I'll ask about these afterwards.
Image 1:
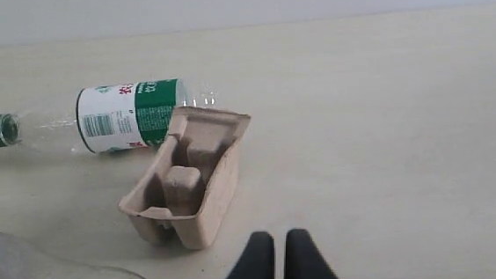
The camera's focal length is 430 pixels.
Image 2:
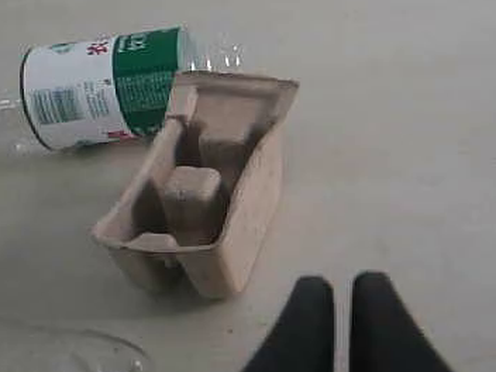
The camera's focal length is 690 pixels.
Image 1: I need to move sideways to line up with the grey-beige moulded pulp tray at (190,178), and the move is 65 millimeters to the left.
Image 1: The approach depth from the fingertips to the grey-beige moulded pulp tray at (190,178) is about 196 millimeters.
